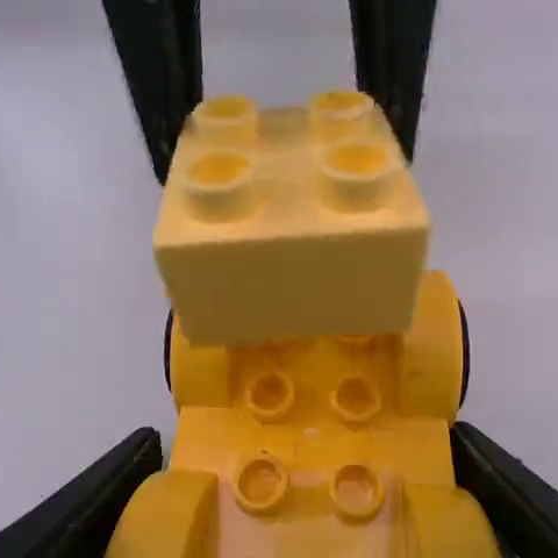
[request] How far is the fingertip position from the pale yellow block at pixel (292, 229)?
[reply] Around 58mm.
